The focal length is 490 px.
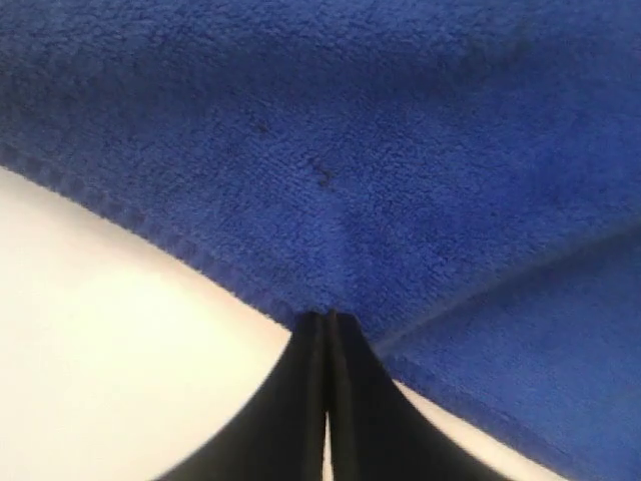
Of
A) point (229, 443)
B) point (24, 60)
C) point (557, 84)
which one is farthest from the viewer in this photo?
point (557, 84)

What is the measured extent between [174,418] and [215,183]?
7.9 cm

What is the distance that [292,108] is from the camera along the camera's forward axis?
122mm

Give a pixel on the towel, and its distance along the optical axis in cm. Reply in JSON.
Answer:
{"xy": [352, 151], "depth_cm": 12.7}

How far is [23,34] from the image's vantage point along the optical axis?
0.11 m

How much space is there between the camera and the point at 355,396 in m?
0.08

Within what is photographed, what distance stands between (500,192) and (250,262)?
69mm

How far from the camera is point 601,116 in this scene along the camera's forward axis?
5.19 inches

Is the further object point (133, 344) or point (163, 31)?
point (133, 344)

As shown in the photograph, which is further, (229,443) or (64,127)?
(64,127)

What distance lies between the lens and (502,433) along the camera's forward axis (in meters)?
0.15

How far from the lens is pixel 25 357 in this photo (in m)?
0.14

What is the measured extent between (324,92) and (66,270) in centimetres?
8.3

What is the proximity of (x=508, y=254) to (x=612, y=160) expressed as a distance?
3.7cm

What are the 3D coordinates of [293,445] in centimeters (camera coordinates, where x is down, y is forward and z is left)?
(3.0, 6.6, 0.3)

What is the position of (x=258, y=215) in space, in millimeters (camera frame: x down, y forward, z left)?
(-1, 124, 15)

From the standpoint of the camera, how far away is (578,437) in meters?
0.16

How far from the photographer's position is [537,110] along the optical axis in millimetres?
131
